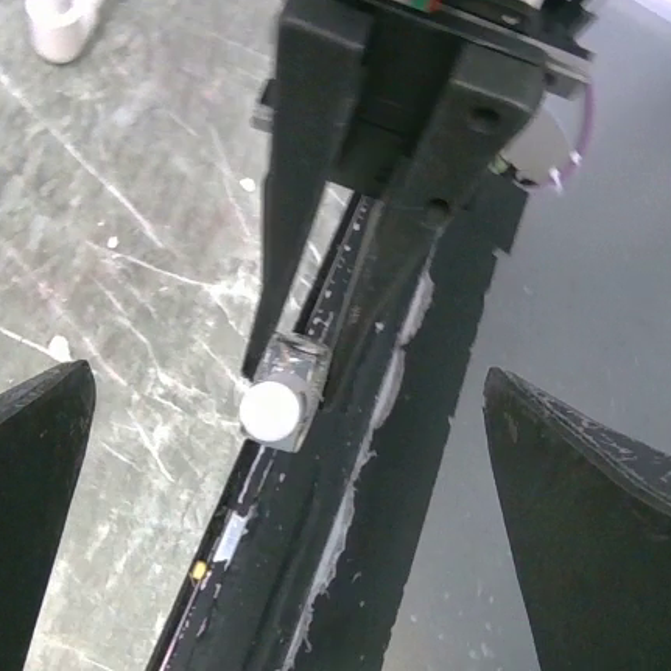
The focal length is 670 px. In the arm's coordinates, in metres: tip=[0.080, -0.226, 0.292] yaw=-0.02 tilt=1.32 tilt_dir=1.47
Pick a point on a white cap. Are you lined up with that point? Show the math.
White cap: at (270, 405)
Going straight down, the gripper lands at: (173, 519)
Offset right in the picture ≈ 0.007 m
Offset up in the picture ≈ 0.008 m
Picture right, in the arm's axes = (cos(yaw), sin(yaw)) = (cos(-0.02), sin(-0.02)) = (1.000, -0.020)
Picture up, in the arm's axes = (-sin(yaw), cos(yaw)) = (0.020, 1.000)
Move = offset right * picture right + offset up * picture up = 0.007 * (1.000, -0.020) + 0.008 * (0.020, 1.000) = (0.007, 0.008) m
New position = tip + move = (0.080, -0.226) + (0.007, 0.008) = (0.087, -0.218) m
Length of the move = sqrt(0.007^2 + 0.008^2) = 0.011 m
Lined up (within 0.02 m)? 0.011 < 0.02, so yes
